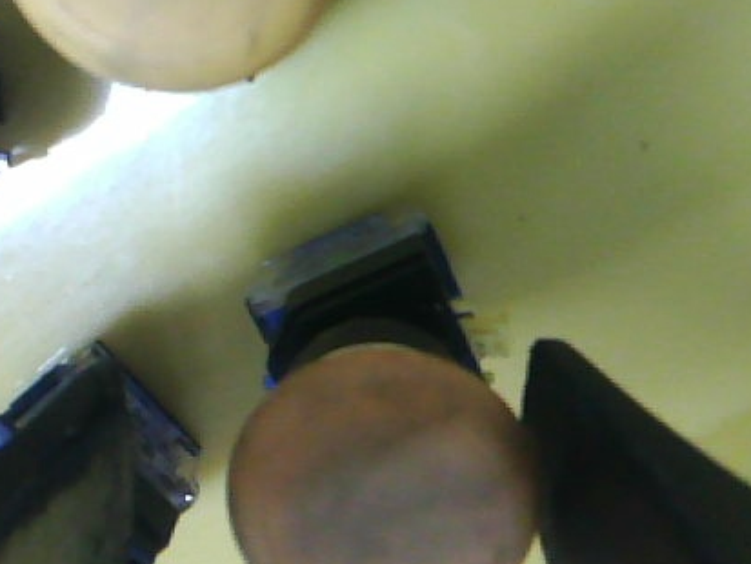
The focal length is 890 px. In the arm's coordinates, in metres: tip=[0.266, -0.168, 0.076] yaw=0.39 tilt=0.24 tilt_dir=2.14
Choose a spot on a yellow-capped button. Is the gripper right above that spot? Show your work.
Yellow-capped button: pixel (379, 481)
Spot straight below the gripper: (340, 423)
Error right in the picture ≈ 0.005 m
Error up in the picture ≈ -0.001 m
Picture right, in the arm's axes = (cos(yaw), sin(yaw)) = (cos(0.39), sin(0.39)) = (0.925, 0.380)
Picture up, in the arm's axes = (-sin(yaw), cos(yaw)) = (-0.380, 0.925)
Move = error right · picture right + error up · picture up = 0.005 · (0.925, 0.380) + (-0.001) · (-0.380, 0.925) = (0.005, 0.001) m
Target = tip + move = (0.266, -0.168) + (0.005, 0.001) = (0.271, -0.167) m
Distance to move = √(0.005² + 0.001²) = 0.005 m
Lined up (within 0.02 m)? 0.005 < 0.02, so yes
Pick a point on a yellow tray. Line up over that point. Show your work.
Yellow tray: pixel (688, 35)
Spot straight below the gripper: (340, 423)
Error right in the picture ≈ 0.064 m
Error up in the picture ≈ 0.050 m
Picture right, in the arm's axes = (cos(yaw), sin(yaw)) = (cos(0.39), sin(0.39)) = (0.925, 0.380)
Picture up, in the arm's axes = (-sin(yaw), cos(yaw)) = (-0.380, 0.925)
Move = error right · picture right + error up · picture up = 0.064 · (0.925, 0.380) + 0.050 · (-0.380, 0.925) = (0.040, 0.071) m
Target = tip + move = (0.266, -0.168) + (0.040, 0.071) = (0.306, -0.097) m
Distance to move = √(0.040² + 0.071²) = 0.081 m
Lined up before the move (within 0.02 m)? 0.081 ≥ 0.02, so no
